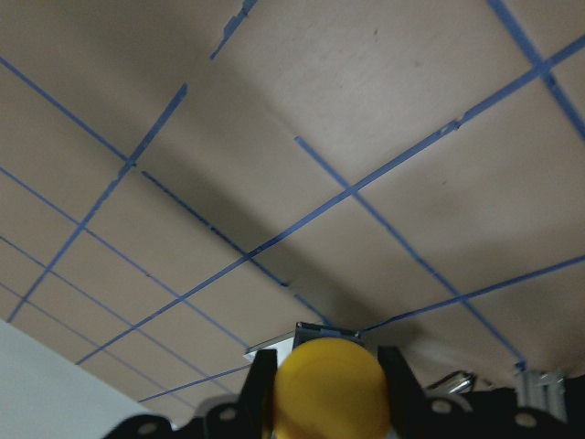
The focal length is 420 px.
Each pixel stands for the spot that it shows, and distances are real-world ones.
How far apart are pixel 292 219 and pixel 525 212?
304mm

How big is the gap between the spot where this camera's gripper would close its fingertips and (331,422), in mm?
30

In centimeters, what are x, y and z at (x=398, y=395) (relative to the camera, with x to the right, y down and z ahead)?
(3.2, 5.3, 12.8)

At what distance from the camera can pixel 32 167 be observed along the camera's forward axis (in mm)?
720

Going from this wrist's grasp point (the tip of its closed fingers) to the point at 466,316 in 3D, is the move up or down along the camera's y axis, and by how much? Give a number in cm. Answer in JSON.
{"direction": "down", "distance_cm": 9.2}

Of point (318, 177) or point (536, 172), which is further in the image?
point (318, 177)

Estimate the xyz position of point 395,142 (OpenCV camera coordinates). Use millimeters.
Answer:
(118, -91, 493)

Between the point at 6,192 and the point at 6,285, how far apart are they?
417 millimetres

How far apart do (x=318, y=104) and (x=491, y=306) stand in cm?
40.0

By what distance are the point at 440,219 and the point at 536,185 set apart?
0.384ft

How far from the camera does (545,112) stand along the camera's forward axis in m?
0.423

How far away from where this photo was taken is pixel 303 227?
631 millimetres

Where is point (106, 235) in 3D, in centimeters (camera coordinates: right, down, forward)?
(-35.2, 2.7, 79.7)

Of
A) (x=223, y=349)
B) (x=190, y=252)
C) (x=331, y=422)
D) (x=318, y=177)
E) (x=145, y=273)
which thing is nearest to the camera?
(x=331, y=422)

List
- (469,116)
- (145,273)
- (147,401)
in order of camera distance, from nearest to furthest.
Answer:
(469,116) → (145,273) → (147,401)

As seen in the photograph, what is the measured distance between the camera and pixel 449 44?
405mm

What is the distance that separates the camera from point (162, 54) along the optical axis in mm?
501

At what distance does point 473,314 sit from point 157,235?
0.540 metres

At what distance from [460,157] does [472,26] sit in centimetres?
14.5

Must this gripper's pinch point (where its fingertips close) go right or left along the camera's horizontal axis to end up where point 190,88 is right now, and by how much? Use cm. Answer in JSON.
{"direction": "left", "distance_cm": 13.9}

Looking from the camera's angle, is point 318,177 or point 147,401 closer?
point 318,177

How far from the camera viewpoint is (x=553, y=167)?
18.10 inches

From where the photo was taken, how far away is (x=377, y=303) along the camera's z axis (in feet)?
2.307

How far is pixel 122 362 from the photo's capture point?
1.207 meters

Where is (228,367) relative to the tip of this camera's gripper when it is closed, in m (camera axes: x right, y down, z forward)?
(-0.173, 0.300, 0.876)

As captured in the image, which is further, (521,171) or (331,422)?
(521,171)

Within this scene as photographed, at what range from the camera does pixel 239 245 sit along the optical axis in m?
0.706
